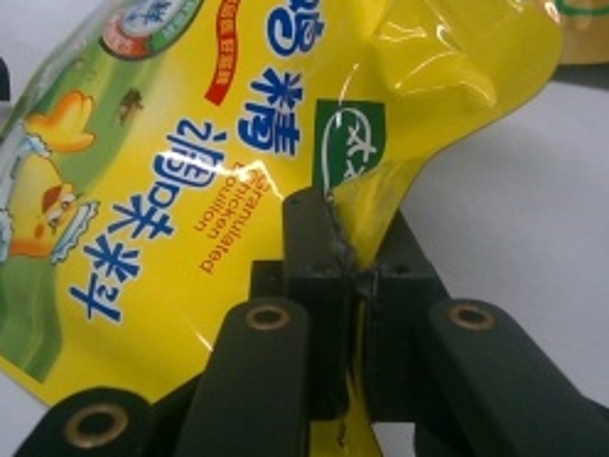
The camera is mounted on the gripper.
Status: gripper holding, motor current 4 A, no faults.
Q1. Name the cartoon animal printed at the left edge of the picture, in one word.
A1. Chicken

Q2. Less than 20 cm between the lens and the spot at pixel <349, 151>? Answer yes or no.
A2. yes

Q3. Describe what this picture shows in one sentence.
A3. A black robotic gripper is pinching the edge of a shiny yellow bag of granulated chicken bouillon above a pale surface.

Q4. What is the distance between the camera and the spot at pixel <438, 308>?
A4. 7.3 cm

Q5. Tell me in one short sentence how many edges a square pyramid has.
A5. A square pyramid has eight edges.

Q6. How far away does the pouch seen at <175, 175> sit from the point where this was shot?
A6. 12.4 cm

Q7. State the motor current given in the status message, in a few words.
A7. 4 A

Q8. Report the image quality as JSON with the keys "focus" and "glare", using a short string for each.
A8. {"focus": "slightly soft", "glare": "bright reflections on the shiny packaging"}

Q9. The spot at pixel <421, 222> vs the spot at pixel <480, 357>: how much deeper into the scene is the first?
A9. 9.3 cm

